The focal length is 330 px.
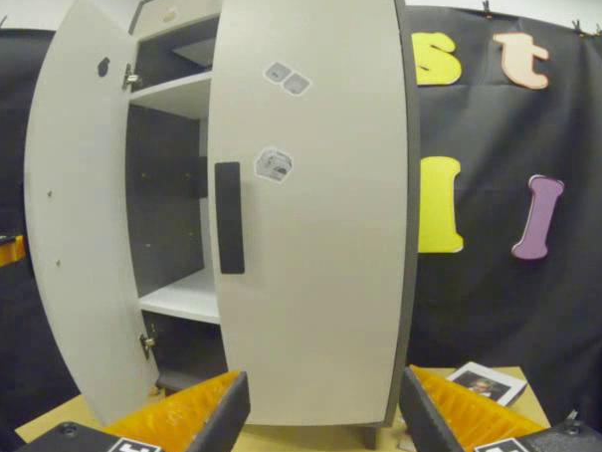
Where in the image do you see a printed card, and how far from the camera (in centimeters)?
(488, 382), 51.0 centimeters

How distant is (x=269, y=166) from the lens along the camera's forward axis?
41.9 cm

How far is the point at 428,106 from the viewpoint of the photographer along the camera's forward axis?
0.825 meters

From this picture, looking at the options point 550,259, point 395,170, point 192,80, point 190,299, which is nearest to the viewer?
point 395,170

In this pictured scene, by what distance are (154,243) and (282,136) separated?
396 millimetres

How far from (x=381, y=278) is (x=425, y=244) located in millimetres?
525

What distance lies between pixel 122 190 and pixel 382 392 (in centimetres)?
60.7

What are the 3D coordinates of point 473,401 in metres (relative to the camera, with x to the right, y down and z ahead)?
(0.066, 0.076, 0.092)

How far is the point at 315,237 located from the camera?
0.416m

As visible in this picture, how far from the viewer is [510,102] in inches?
28.85

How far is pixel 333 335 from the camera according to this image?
42.6 cm

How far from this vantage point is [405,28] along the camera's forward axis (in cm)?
35.1

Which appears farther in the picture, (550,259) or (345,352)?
(550,259)

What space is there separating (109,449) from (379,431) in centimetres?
65.8

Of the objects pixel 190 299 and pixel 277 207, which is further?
pixel 190 299

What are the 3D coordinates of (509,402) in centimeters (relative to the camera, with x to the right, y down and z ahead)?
(41.1, 38.6, 43.3)

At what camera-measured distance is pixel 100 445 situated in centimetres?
5.8

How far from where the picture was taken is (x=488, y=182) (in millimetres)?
788
